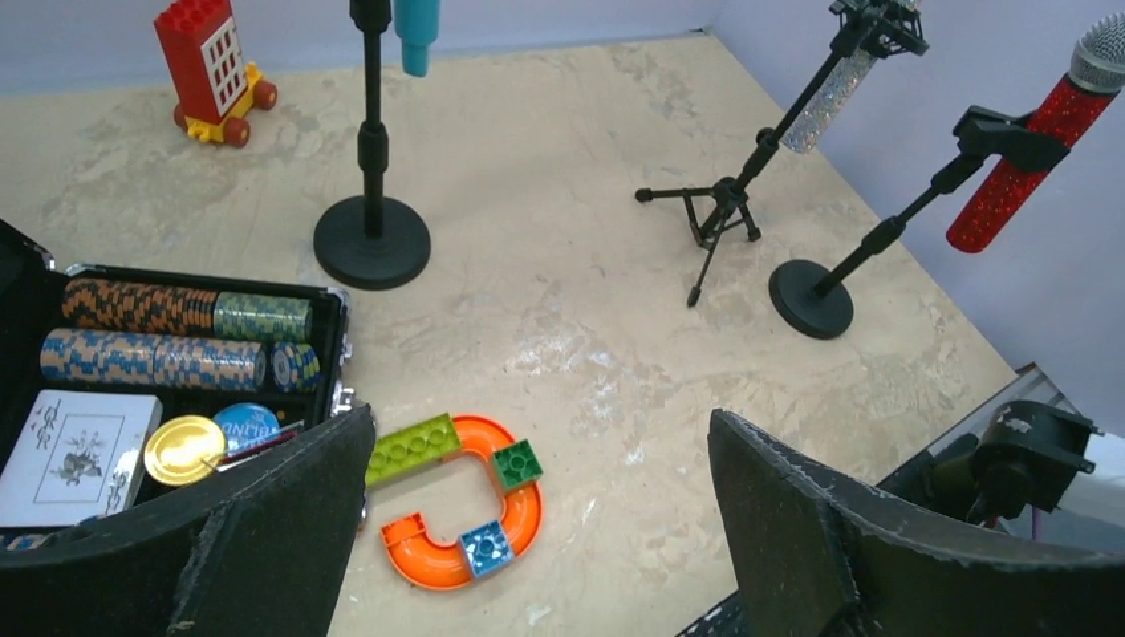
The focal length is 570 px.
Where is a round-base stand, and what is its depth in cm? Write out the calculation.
Pixel: (373, 264)
Edges: (313, 243), (430, 243)
Span in pixels = 430 - 313 = 117 px
Actual span ≈ 10.7 cm
Depth = focal length × actual span / span in pixels = 570 × 10.7 / 117 = 52.1 cm
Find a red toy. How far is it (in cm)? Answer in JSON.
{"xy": [224, 89], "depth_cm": 53.9}
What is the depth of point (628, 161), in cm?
73.9
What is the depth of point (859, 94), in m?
0.83
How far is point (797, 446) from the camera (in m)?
0.59
